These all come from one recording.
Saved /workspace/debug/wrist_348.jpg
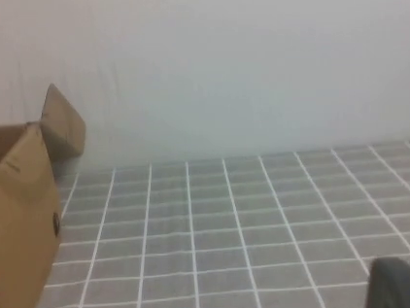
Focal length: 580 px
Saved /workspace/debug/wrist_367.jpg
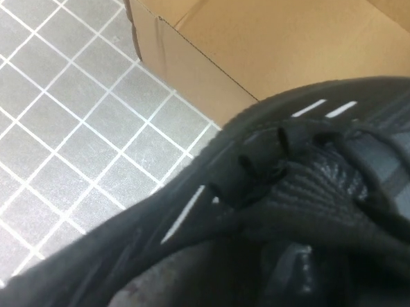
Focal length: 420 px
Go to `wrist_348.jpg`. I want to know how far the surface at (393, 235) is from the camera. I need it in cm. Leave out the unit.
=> 54.8
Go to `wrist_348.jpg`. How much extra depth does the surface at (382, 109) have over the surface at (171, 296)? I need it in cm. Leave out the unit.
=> 29.9
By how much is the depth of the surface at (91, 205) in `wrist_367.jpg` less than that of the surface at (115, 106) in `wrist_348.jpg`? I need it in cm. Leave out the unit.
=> 36.5
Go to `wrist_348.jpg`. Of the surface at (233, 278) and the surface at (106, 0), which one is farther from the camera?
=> surface at (106, 0)
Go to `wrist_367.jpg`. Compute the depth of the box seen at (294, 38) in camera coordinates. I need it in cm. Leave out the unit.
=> 42.9
